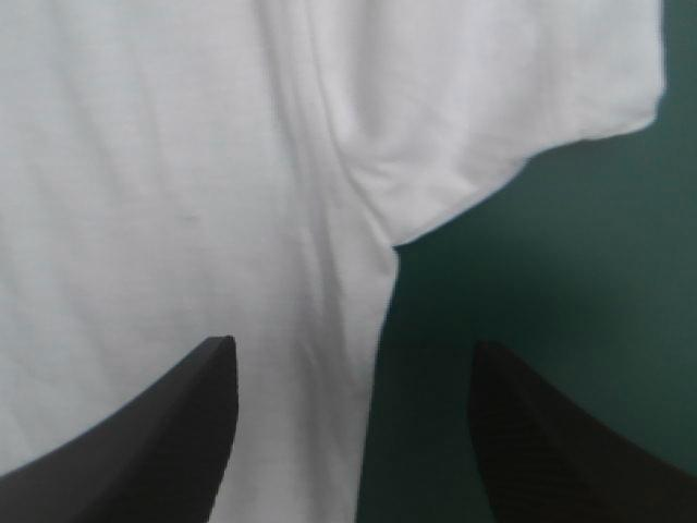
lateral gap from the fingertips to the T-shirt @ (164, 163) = left: 50 mm
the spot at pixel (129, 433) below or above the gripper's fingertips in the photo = below
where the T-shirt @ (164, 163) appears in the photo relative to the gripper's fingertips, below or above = above
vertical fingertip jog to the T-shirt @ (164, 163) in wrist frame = up: 40 mm
